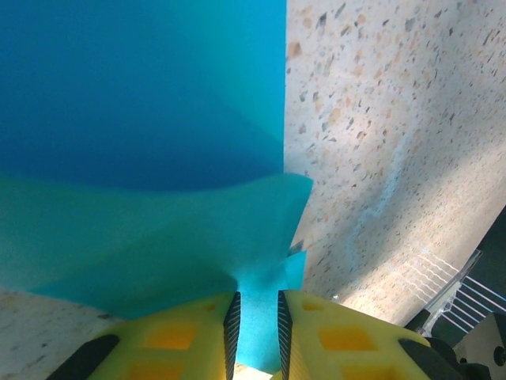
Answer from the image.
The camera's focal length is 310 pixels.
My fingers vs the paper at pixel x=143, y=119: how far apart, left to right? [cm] left by 1.9 cm
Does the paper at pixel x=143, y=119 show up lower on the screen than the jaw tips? no
